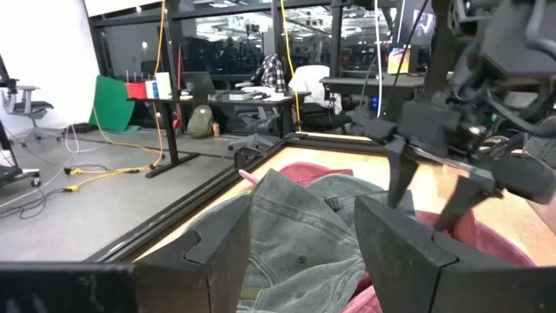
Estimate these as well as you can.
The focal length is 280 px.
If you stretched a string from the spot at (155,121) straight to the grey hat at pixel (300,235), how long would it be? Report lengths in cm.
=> 352 cm
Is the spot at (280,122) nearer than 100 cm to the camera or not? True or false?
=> false
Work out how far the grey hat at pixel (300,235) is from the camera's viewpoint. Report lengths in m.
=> 0.30 m
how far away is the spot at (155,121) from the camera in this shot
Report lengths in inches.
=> 135 in
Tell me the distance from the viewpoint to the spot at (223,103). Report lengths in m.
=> 1.89 m
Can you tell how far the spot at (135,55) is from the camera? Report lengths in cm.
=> 343 cm
